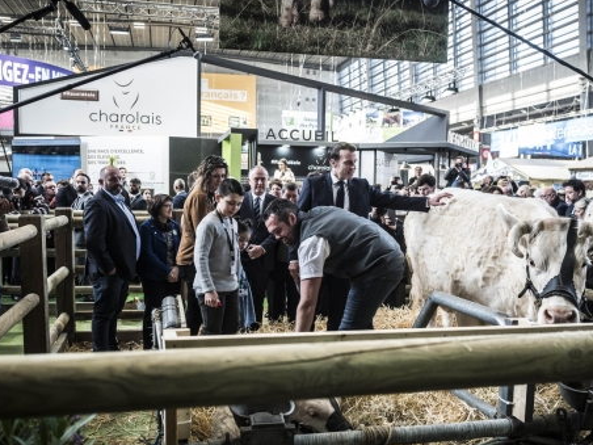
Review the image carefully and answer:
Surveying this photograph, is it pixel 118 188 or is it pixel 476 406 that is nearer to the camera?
pixel 476 406

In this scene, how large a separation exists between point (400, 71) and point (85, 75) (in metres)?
25.9

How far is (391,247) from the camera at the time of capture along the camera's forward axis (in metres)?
3.99

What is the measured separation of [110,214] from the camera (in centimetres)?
465

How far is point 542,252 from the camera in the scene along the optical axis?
11.6ft

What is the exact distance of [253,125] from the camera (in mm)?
33625

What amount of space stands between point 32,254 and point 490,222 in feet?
10.8

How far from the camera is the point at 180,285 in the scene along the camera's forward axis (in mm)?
5008

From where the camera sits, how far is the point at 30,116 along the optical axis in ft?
41.1

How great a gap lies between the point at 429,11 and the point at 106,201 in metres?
7.55

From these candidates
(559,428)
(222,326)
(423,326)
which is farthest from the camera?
(222,326)

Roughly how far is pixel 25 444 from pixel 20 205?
8509mm

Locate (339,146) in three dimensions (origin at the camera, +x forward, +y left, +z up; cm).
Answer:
(503, -37, 65)

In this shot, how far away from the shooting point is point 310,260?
3.66 m

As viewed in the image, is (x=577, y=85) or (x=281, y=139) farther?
(x=577, y=85)

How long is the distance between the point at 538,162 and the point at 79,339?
1793 cm

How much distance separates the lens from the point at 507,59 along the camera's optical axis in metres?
25.4

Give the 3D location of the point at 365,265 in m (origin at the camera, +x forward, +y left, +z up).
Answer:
(3.92, -0.46, -0.29)

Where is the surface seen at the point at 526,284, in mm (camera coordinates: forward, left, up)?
(3589, -1435, -384)

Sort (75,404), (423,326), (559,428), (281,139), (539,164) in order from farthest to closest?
1. (539,164)
2. (281,139)
3. (423,326)
4. (559,428)
5. (75,404)

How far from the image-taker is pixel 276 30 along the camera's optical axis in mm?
9310

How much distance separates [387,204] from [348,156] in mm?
572
